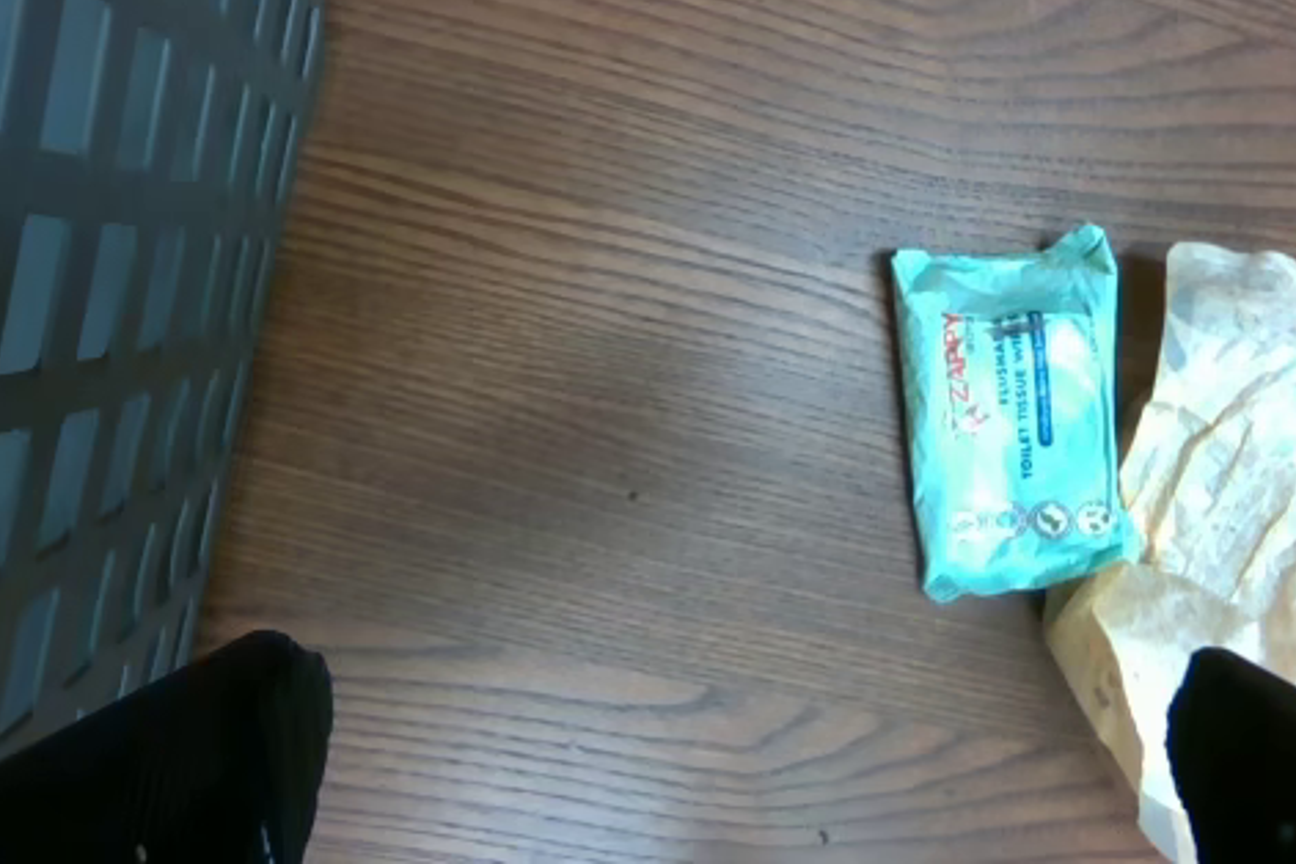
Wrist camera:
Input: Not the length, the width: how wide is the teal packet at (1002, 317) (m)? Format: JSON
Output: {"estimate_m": 0.069}
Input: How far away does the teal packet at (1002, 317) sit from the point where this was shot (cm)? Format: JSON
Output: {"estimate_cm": 30.6}
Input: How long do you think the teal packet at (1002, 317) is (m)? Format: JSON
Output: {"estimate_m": 0.119}
